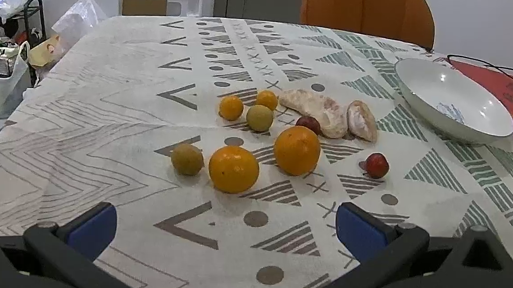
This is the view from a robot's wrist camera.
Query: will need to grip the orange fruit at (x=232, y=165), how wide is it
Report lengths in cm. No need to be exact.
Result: 4
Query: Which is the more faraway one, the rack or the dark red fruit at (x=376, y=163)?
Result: rack
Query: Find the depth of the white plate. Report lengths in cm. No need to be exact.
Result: 44
